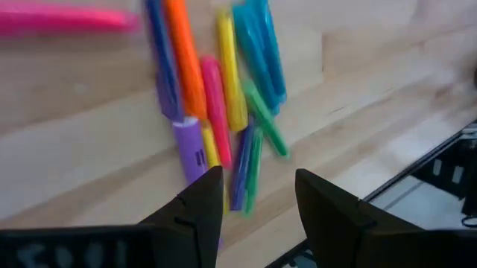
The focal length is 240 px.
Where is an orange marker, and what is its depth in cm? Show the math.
Pixel: (181, 33)
Endpoints: (177, 61), (197, 57)
Size in the image = sqrt((197 - 177)^2 + (61 - 57)^2) = 20 px
Actual size ≈ 1.2 cm
Depth = focal length * actual size / size in the image = 240 * 1.2 / 20 = 14.4 cm
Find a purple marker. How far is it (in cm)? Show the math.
Pixel: (188, 133)
Endpoints: (179, 152), (203, 146)
Size in the image = sqrt((203 - 179)^2 + (152 - 146)^2) = 25 px
Actual size ≈ 1.7 cm
Depth = focal length * actual size / size in the image = 240 * 1.7 / 25 = 16.3 cm
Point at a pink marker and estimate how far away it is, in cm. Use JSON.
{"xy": [209, 63], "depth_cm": 16.0}
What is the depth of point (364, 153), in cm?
29.5
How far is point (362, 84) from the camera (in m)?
0.248
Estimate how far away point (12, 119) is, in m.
0.126
